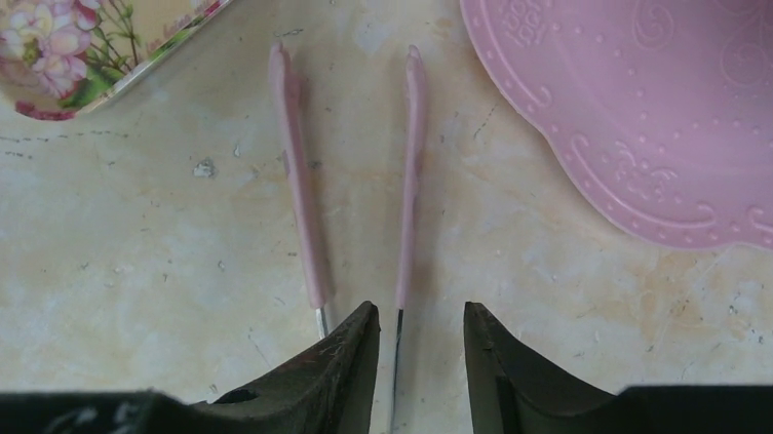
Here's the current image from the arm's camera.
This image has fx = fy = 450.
Suppose the picture is rotated 270 degrees counterclockwise. Is the floral tray seen at [80, 45] then in the bottom or top half? Answer in JSON. -> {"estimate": "top"}
If this photo were flipped top-to-bottom, on which side of centre would the floral tray seen at [80, 45] be: right or left? Answer in JSON. -> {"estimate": "left"}
